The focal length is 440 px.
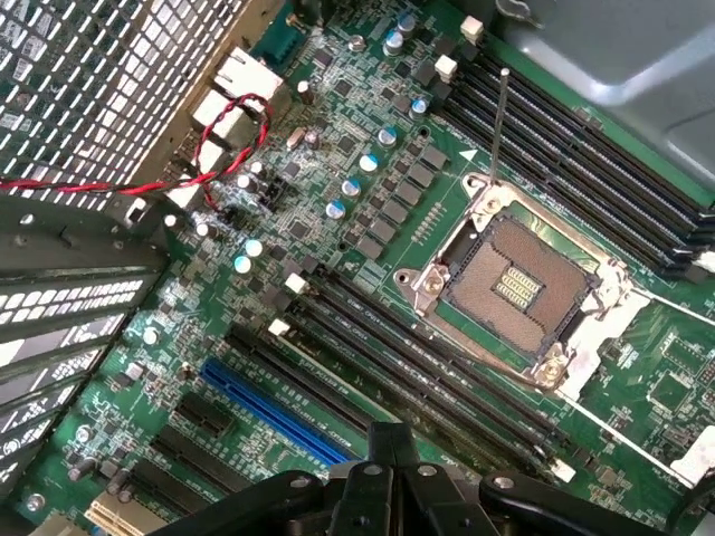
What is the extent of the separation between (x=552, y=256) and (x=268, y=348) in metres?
0.143

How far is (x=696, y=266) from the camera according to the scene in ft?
0.632

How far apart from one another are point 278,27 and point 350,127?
0.178 ft

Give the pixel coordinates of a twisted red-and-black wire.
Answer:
[168,185]

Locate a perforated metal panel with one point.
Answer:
(99, 77)

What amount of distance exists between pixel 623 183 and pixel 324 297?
5.98 inches

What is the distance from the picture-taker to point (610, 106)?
20.5cm

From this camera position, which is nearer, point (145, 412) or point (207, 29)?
point (207, 29)

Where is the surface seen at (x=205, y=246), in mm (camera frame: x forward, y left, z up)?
(212, 73, 13)

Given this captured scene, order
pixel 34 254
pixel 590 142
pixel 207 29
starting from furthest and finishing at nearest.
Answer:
pixel 590 142
pixel 207 29
pixel 34 254

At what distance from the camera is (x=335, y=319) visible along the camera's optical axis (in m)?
0.213

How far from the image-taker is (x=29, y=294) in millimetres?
129

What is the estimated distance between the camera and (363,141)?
21.0 cm

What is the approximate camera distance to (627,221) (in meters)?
0.205

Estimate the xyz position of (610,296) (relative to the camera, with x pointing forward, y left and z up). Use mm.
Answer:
(206, -120, -11)

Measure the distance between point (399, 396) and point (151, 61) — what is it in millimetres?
172

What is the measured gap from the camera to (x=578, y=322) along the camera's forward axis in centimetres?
21.2

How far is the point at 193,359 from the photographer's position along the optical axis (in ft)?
0.699

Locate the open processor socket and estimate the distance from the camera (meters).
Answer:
(526, 280), 0.212 meters

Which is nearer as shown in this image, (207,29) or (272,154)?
(207,29)
